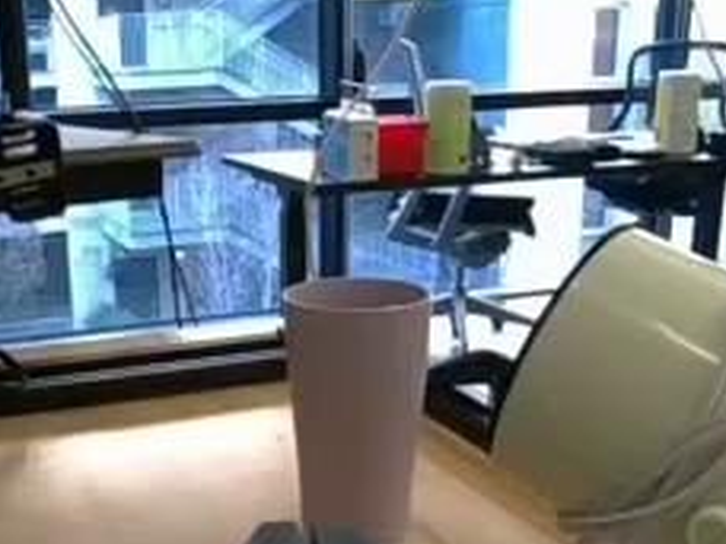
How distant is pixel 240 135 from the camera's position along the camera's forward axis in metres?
3.817

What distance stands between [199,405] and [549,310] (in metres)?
0.443

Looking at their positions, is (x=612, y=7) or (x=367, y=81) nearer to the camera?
(x=367, y=81)

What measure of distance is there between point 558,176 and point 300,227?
0.696 meters

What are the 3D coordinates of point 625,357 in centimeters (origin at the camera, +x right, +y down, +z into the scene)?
(8.3, 2.9, 34.7)

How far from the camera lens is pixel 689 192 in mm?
3185

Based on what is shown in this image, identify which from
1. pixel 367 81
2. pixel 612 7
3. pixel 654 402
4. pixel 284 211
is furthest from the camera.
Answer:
pixel 612 7

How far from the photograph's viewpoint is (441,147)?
2.656 metres

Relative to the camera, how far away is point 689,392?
0.338 meters

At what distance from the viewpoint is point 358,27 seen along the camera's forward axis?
13.036 ft

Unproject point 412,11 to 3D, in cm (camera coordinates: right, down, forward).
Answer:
(16.0, -93.6, 392.8)

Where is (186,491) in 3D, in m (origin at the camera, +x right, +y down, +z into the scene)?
(-0.107, 0.132, 0.604)

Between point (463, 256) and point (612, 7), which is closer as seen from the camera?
point (463, 256)

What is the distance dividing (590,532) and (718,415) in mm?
60

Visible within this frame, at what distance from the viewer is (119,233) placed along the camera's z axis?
3.509 m

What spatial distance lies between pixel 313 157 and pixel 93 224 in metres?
1.100

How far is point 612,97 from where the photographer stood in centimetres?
435.1

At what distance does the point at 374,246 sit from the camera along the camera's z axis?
383.1cm

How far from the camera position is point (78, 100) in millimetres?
3582

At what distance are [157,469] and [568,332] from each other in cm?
35.9

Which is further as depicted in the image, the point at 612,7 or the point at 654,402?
the point at 612,7

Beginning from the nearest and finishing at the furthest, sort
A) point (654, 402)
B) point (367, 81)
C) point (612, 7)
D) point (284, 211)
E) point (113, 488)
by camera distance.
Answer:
1. point (654, 402)
2. point (113, 488)
3. point (284, 211)
4. point (367, 81)
5. point (612, 7)

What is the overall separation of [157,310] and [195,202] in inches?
15.89
